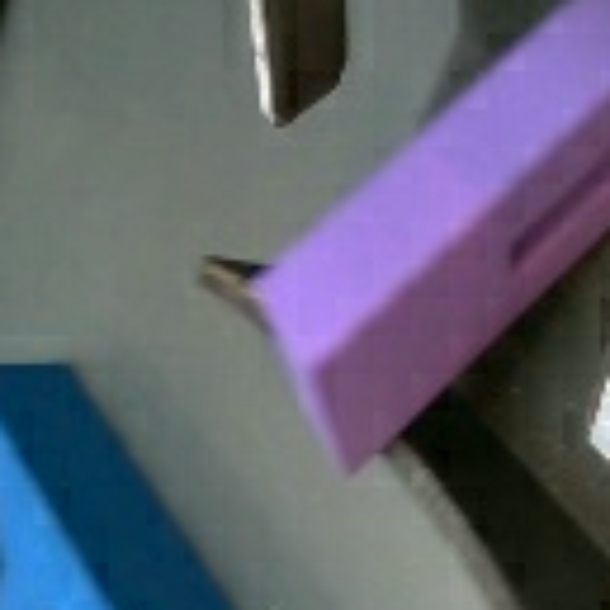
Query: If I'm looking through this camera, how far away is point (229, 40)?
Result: Roughly 308 millimetres from the viewpoint.
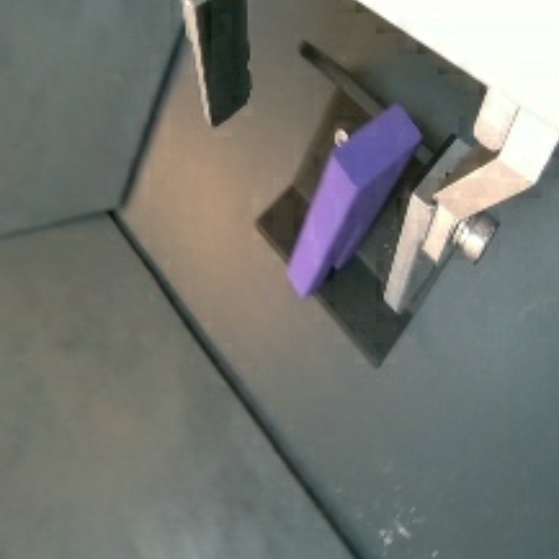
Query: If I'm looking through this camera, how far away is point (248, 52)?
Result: Roughly 155 millimetres from the viewpoint.
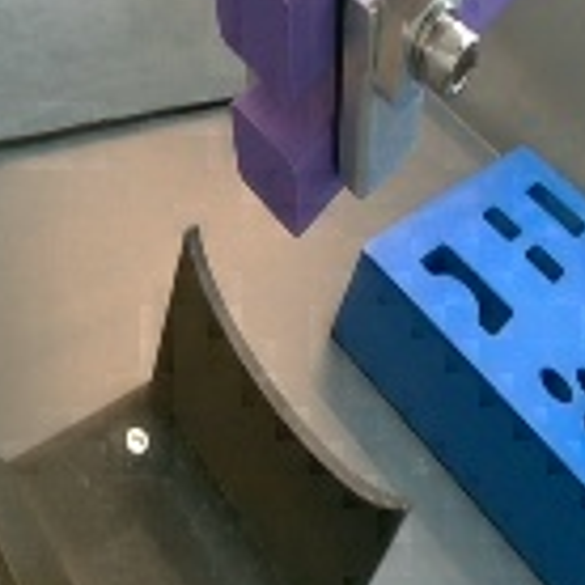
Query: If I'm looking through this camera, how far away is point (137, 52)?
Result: Roughly 435 millimetres from the viewpoint.
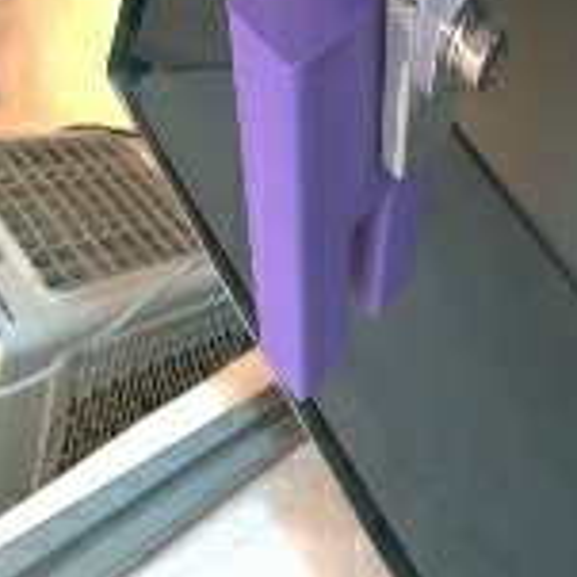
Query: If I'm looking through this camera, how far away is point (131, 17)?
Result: Roughly 531 millimetres from the viewpoint.
